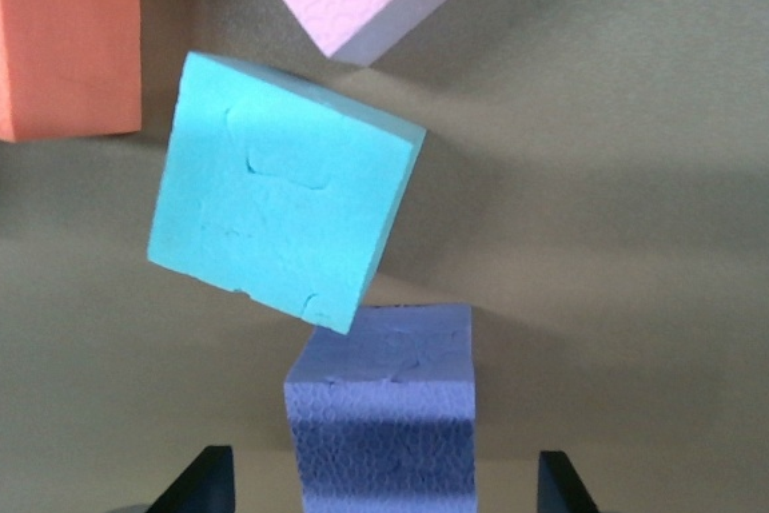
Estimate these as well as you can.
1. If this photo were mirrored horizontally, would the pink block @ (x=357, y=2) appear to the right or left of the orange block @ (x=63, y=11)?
left
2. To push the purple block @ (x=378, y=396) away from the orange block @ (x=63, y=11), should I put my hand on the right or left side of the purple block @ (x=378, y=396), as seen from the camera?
left
